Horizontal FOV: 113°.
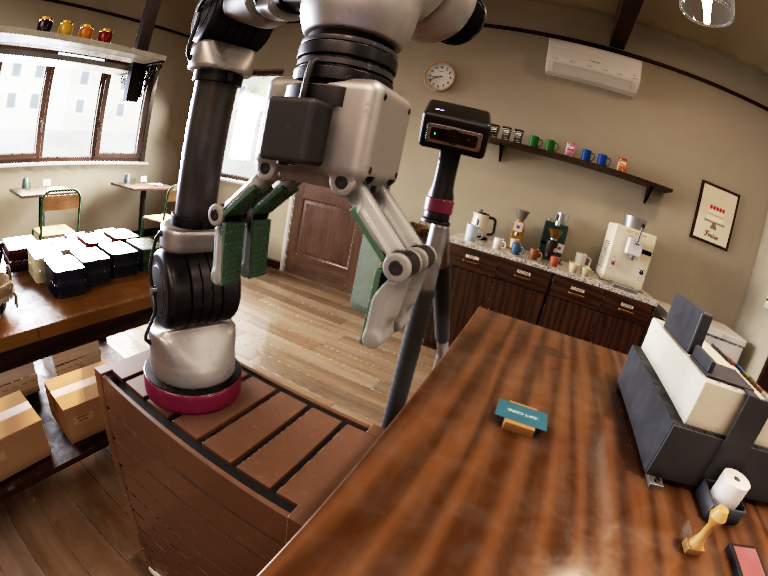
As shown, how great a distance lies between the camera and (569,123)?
9.229 ft

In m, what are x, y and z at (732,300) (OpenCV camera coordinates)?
(3.058, 0.110, 2.460)

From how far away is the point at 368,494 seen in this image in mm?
381

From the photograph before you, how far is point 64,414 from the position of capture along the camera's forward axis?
3.201ft

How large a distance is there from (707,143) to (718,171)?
25.3cm

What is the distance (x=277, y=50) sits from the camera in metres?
3.759

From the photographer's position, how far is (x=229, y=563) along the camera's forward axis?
1.753 feet

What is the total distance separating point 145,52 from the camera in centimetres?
110.3

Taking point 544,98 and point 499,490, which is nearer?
point 499,490

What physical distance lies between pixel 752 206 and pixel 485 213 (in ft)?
8.155

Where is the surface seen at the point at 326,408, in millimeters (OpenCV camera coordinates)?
(-104, 217, 675)

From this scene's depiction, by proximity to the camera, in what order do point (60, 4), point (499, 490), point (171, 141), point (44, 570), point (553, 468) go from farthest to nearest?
point (171, 141) > point (60, 4) > point (44, 570) > point (553, 468) > point (499, 490)

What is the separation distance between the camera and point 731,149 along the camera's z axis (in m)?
2.232

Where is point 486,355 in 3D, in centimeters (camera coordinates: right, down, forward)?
(21.8, 14.3, 80.1)

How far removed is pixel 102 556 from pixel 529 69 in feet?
13.341

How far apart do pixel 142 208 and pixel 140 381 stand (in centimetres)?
420.5

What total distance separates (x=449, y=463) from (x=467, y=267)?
2437mm

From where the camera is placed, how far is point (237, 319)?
2.854 metres

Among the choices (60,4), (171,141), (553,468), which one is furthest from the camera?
(171,141)

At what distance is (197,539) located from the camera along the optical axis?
0.561m

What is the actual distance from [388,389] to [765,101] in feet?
13.283

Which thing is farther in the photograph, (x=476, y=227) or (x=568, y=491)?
(x=476, y=227)
